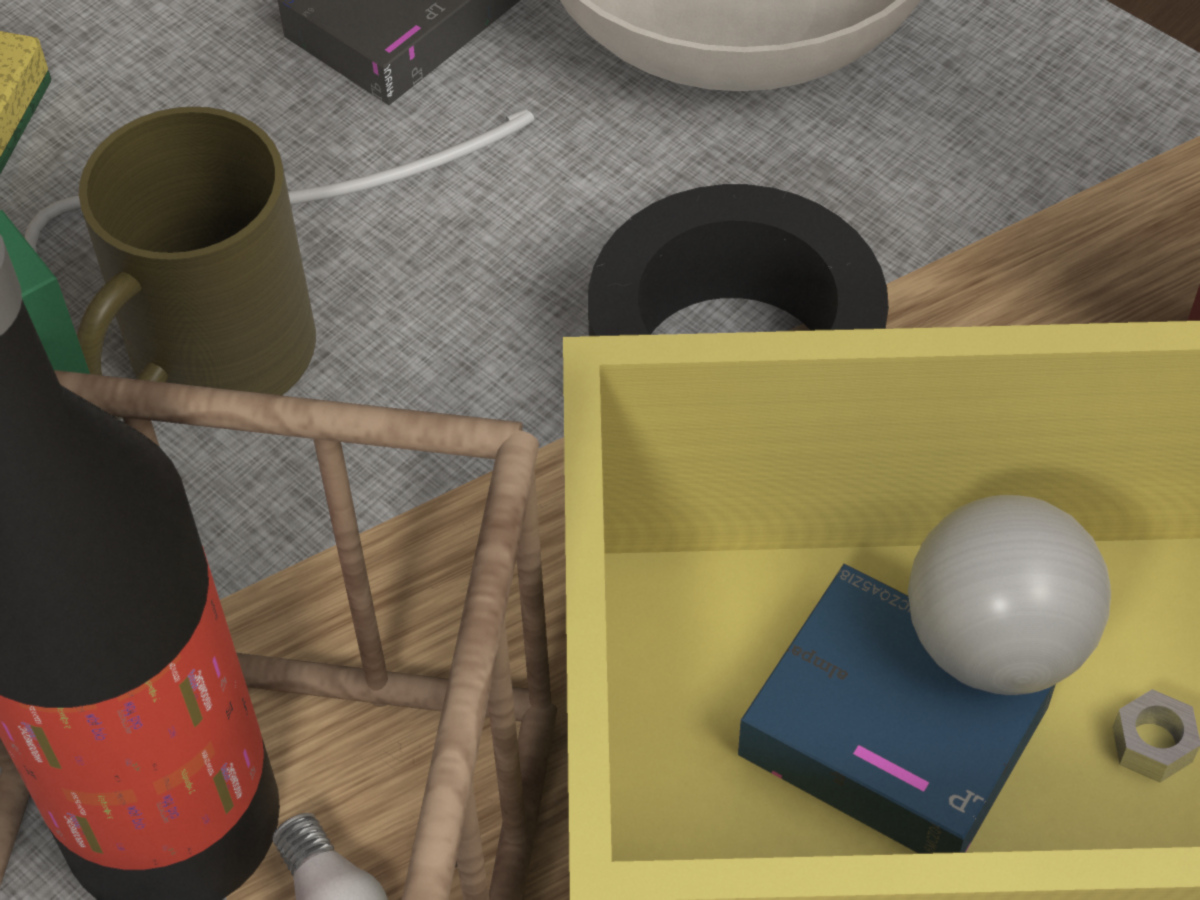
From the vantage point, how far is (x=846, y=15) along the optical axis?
96.3 cm

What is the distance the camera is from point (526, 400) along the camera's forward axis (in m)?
0.853

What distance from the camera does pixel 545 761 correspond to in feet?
2.463

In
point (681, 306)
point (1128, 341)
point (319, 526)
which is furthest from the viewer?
point (681, 306)

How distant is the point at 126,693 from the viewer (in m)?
0.610

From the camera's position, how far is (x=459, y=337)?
0.871 metres

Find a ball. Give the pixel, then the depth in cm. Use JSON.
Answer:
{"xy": [1009, 594], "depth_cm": 69.1}

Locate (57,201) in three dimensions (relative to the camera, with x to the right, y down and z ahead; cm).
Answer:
(-22.9, -10.5, 91.0)

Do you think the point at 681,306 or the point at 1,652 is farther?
the point at 681,306

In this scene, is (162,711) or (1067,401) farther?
(1067,401)

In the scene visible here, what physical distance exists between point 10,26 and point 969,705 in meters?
0.538

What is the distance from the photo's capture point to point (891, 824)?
28.78 inches

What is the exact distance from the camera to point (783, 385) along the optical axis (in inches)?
28.47

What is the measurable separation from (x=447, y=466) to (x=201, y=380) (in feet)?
0.328

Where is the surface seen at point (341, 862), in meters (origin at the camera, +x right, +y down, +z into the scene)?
(-0.086, 0.137, 0.716)

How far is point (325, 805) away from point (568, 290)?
0.244 metres

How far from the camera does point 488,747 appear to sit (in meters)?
0.766

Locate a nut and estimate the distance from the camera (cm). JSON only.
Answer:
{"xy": [1161, 716], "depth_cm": 75.8}

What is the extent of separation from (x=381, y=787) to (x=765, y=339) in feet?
0.680
